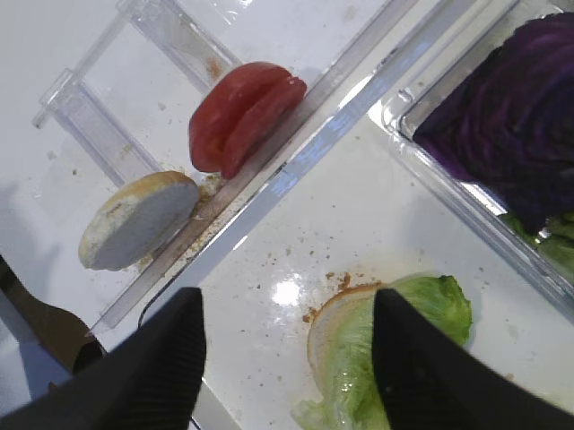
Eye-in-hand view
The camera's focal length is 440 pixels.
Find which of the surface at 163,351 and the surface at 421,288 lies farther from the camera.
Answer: The surface at 421,288.
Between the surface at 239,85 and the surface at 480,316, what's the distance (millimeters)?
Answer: 206 mm.
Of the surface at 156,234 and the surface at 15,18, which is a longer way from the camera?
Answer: The surface at 15,18.
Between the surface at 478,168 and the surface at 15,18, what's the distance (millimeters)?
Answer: 406 mm.
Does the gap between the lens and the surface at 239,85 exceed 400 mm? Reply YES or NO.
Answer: NO.
